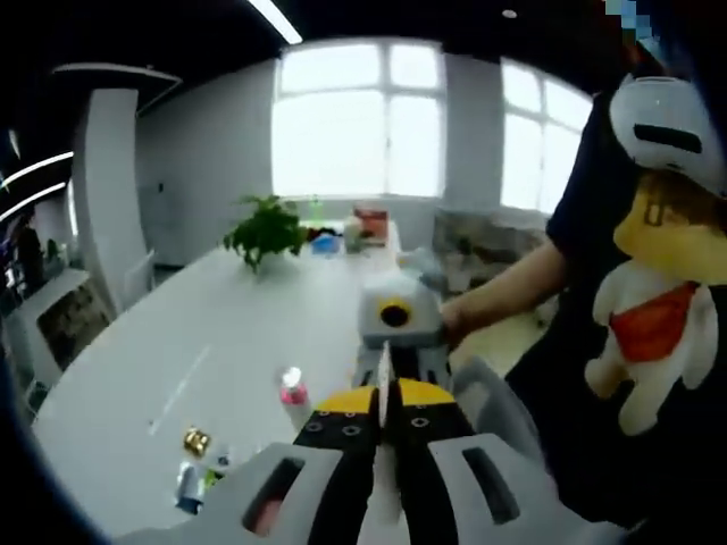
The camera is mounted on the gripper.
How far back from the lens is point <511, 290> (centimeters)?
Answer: Approximately 31.9 cm.
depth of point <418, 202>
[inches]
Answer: Around 91.6 in.
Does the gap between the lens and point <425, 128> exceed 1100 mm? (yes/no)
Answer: Yes.
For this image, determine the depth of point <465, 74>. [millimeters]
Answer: The camera is 1735 mm from point <465, 74>.
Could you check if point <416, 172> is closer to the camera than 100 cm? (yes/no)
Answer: No.
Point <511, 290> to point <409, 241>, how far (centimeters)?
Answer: ~220.0 cm
